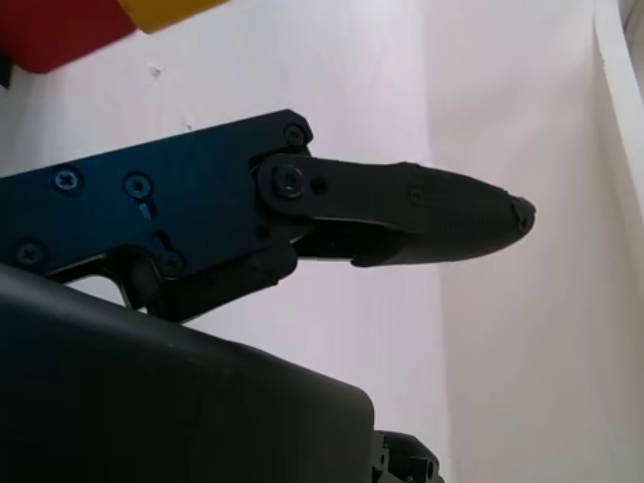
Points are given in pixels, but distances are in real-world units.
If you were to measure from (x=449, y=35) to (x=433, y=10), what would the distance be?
0.065 m

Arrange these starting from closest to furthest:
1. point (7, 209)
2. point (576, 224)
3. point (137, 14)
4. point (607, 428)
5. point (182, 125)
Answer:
point (7, 209)
point (137, 14)
point (182, 125)
point (607, 428)
point (576, 224)

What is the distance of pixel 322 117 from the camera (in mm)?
375

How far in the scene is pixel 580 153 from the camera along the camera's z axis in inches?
27.43

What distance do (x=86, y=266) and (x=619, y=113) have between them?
2.041 feet

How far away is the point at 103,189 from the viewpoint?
0.080 metres

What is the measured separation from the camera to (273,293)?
0.286 m

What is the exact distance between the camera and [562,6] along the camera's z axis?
0.797 meters

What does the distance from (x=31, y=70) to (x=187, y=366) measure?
152 millimetres

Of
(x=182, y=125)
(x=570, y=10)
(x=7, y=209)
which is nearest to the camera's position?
(x=7, y=209)

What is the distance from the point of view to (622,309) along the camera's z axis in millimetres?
589

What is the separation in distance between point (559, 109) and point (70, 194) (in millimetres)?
769

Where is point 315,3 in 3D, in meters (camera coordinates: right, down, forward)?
(-0.005, -0.173, 0.402)

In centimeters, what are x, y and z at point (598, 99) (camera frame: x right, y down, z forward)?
(33.7, -17.3, 66.3)

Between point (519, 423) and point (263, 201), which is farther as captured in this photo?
point (519, 423)

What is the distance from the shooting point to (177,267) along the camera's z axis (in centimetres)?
8.3

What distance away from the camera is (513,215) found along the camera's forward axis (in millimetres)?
116

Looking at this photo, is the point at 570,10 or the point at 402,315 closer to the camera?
the point at 402,315

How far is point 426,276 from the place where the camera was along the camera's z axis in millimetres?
524

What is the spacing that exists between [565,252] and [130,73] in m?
0.571

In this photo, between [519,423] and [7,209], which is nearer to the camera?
[7,209]

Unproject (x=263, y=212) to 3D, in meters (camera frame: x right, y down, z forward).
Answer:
(-0.010, -0.005, 0.092)

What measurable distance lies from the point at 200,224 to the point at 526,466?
1.954 feet
